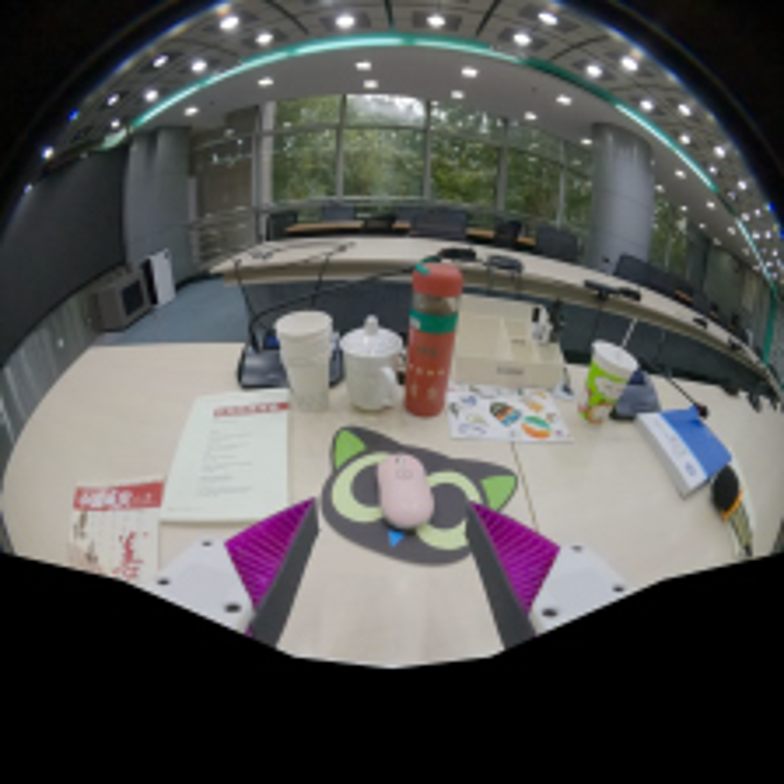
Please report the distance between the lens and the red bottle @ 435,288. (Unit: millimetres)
Approximately 361 millimetres
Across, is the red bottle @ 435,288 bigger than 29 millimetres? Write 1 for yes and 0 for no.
1
